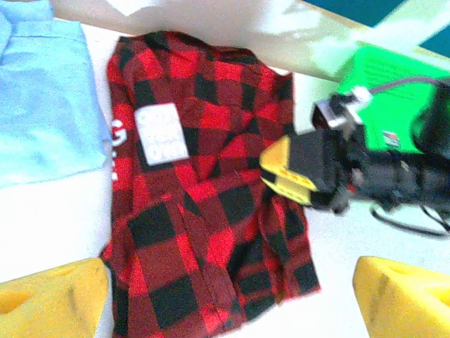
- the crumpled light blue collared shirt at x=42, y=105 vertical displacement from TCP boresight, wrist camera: 0.01 metres up
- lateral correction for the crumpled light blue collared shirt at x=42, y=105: Left
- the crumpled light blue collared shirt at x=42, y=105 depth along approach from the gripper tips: 0.21 metres
